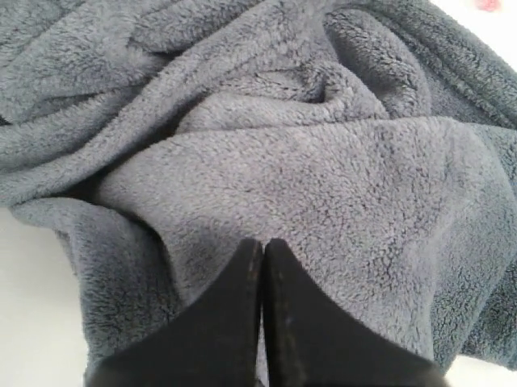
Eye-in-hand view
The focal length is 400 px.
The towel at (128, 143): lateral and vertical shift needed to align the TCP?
Move 55mm to the left and 28mm up to align with the towel.
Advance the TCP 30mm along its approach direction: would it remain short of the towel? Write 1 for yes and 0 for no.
1
